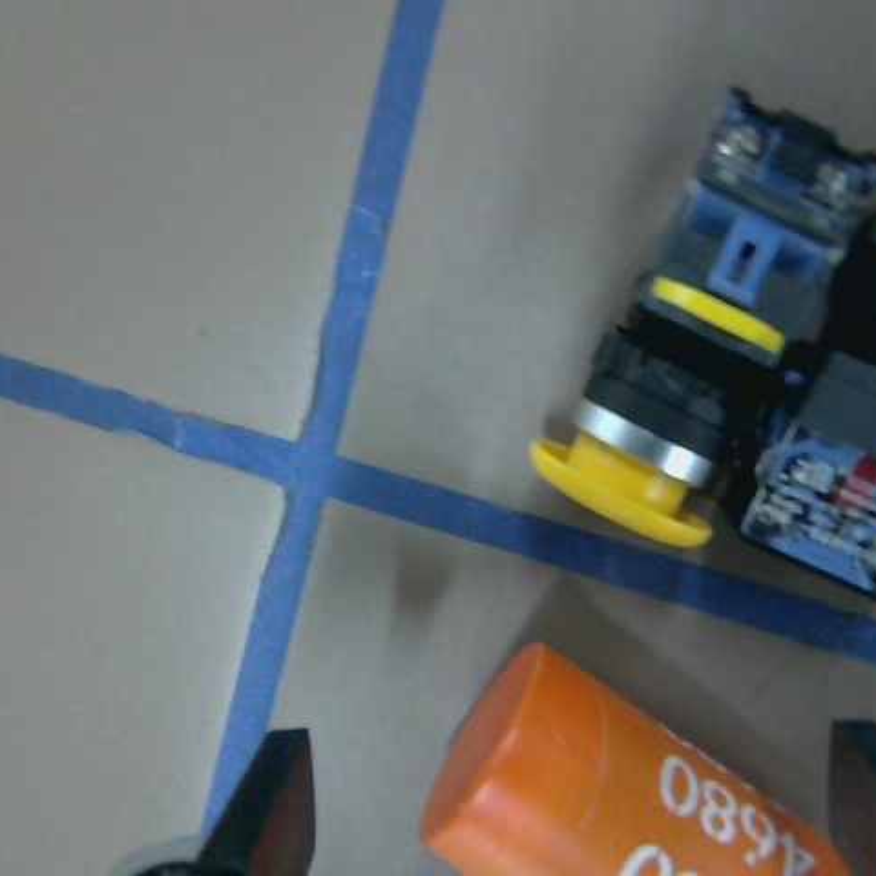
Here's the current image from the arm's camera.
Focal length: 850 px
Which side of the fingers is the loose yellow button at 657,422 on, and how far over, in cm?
1.7 centimetres right
